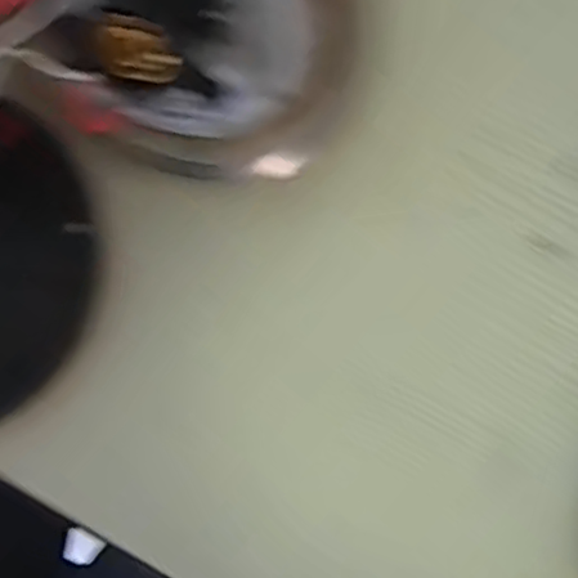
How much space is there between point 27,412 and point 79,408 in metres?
0.020

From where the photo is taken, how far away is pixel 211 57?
27.4 cm

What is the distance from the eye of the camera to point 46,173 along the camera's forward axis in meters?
0.330

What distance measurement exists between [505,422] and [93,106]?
20.2cm

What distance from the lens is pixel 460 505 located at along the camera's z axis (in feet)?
1.033

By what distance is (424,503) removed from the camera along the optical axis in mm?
316

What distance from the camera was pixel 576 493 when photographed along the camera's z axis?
31.0 cm

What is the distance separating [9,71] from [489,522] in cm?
24.7

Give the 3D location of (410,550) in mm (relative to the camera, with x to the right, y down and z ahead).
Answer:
(48, 104, 313)

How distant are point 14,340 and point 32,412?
3.0cm

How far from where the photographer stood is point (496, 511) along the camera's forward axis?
1.025ft

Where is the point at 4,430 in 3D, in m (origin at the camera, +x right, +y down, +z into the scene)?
(-0.111, 0.055, 0.301)

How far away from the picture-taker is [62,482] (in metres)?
0.302

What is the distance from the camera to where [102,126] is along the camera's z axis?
304 mm

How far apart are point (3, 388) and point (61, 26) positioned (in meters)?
0.137

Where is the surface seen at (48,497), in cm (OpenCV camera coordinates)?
(-9.3, 8.1, 29.8)

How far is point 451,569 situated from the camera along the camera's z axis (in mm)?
311
